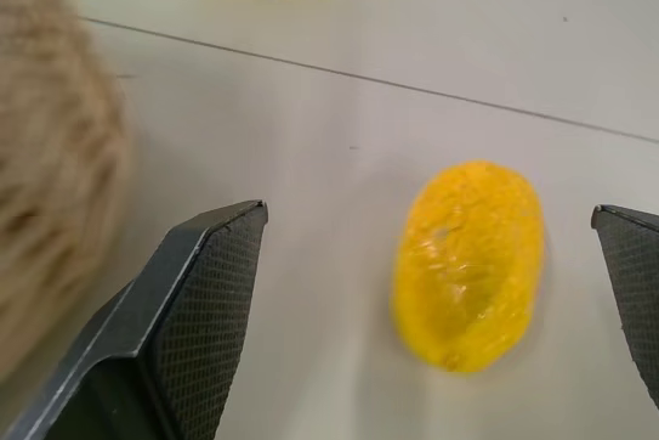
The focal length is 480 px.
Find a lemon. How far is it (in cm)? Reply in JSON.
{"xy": [471, 264], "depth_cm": 13.9}
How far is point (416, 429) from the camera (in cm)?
13.8
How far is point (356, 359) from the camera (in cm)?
14.9
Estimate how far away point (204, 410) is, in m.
0.07
